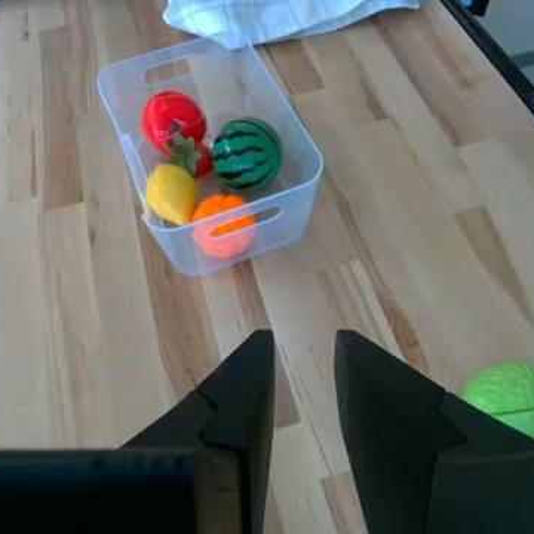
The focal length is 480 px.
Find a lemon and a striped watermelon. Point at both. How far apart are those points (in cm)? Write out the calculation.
Lemon: at (171, 186), depth ≈ 39.1 cm
Striped watermelon: at (246, 146), depth ≈ 39.6 cm
Difference in the image plane ≈ 7.0 cm
Depth difference = 39.6 - 39.1 = 0.5 cm
Total distance = sqrt(difference in the image plane^2 + depth difference^2) = sqrt(7.0^2 + 0.5^2) = 7.0 cm
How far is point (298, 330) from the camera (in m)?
0.376
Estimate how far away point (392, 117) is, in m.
0.487
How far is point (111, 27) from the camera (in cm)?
58.5
